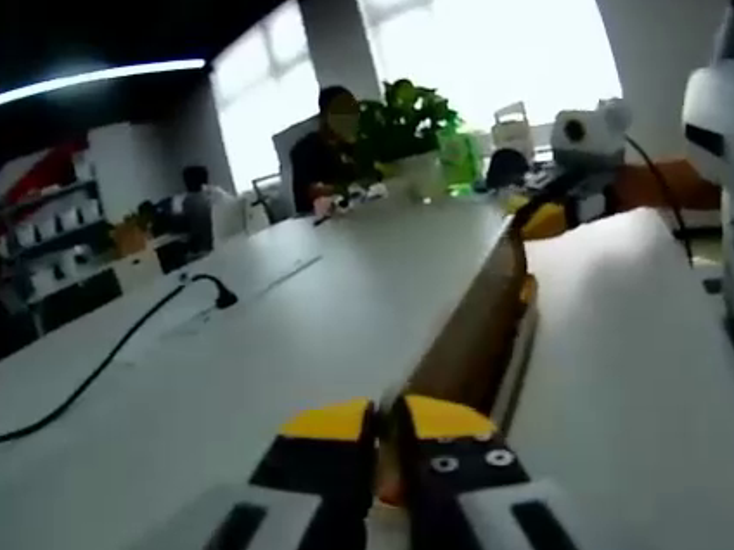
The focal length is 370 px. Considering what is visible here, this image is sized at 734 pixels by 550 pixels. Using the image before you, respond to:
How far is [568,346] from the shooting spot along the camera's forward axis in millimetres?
226

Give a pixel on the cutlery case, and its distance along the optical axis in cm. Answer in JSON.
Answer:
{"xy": [473, 331], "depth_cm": 18.2}

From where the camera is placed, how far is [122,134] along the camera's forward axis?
4037 mm

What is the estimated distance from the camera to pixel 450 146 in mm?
901

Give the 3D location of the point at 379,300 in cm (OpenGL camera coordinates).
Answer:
(1.5, -2.9, -41.2)

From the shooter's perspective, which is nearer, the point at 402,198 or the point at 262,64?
the point at 402,198

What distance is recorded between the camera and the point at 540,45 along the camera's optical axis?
1.846 meters

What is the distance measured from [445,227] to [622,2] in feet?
7.422

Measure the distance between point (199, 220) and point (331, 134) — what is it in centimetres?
152.2

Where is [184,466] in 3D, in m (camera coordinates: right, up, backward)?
(-0.129, -0.136, -0.205)

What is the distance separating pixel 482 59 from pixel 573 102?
719 millimetres

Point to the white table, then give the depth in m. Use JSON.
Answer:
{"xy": [172, 383], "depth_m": 0.331}

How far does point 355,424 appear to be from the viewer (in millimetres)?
101

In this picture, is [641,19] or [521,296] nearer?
[521,296]

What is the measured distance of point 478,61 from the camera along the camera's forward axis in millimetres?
2150

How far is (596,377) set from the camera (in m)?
0.185

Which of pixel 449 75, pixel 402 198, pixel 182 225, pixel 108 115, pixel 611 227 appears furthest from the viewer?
pixel 108 115

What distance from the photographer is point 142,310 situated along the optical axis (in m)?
0.648

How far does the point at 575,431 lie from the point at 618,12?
2.561 metres
